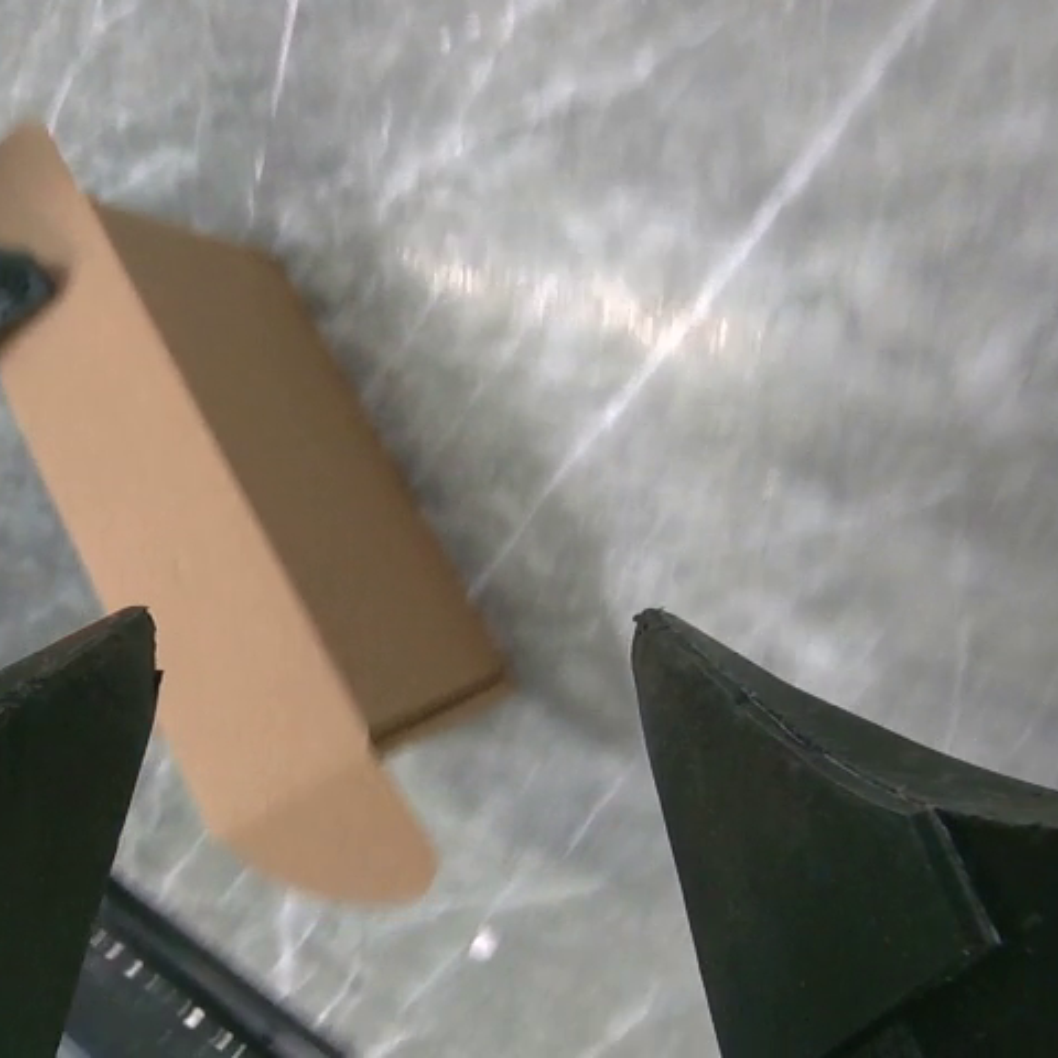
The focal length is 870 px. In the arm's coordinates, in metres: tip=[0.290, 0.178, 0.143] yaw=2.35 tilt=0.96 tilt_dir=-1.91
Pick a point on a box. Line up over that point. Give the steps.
Box: pixel (228, 494)
Spot straight below the gripper: (643, 570)
Gap right in the picture ≈ -0.076 m
Gap up in the picture ≈ 0.023 m
Picture right, in the arm's axes = (cos(yaw), sin(yaw)) = (cos(2.35), sin(2.35)) = (-0.703, 0.711)
Picture up, in the arm's axes = (-sin(yaw), cos(yaw)) = (-0.711, -0.703)
Move = gap right × picture right + gap up × picture up = -0.076 × (-0.703, 0.711) + 0.023 × (-0.711, -0.703) = (0.037, -0.070) m
Goal = tip + move = (0.290, 0.178) + (0.037, -0.070) = (0.327, 0.108) m
Length of the move = √(0.037² + (-0.070)²) = 0.079 m
Lined up before the move (within 0.02 m)? 0.079 ≥ 0.02, so no
